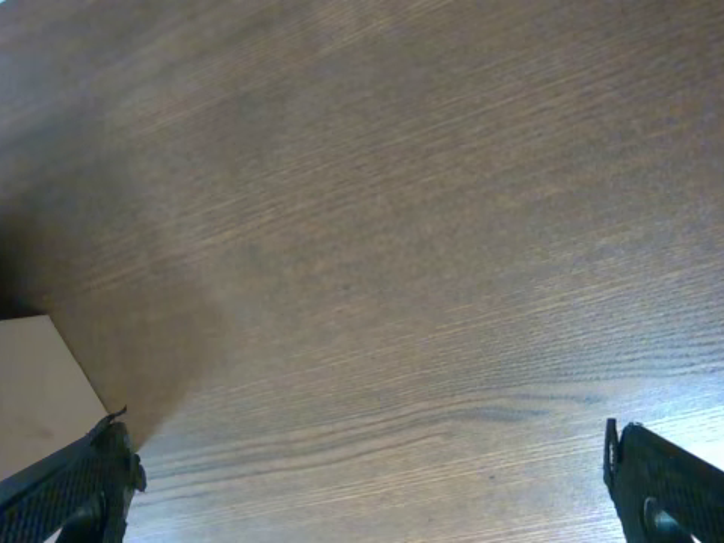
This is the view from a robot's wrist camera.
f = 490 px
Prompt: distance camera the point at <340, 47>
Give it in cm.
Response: About 33.8 centimeters

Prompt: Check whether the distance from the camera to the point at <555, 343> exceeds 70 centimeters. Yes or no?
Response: No

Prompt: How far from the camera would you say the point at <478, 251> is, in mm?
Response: About 321 millimeters

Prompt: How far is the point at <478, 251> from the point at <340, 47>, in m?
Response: About 0.170 meters

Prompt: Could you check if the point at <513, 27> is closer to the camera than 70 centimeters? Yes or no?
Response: Yes

